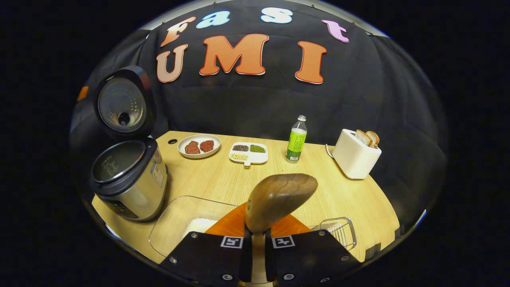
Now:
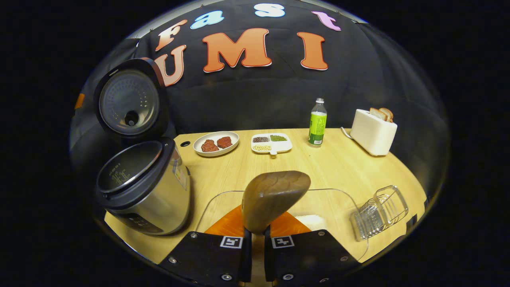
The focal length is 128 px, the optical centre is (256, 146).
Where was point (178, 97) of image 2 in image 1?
[174, 94]
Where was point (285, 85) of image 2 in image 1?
[275, 96]
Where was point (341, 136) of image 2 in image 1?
[322, 154]
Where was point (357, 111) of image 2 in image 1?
[343, 131]
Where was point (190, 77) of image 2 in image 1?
[186, 77]
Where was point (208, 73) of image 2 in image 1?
[203, 75]
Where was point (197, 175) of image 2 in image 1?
[176, 174]
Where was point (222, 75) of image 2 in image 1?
[215, 79]
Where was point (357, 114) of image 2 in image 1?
[342, 134]
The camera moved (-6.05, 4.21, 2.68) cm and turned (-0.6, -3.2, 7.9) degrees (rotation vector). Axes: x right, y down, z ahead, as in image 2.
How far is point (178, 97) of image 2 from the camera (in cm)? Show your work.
Same point in image 1: (174, 94)
Lens distortion: too large to triangulate
Estimated depth ≈ 63.6 cm
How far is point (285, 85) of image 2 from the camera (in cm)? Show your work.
Same point in image 1: (275, 96)
Lens distortion: too large to triangulate
Estimated depth ≈ 58.4 cm
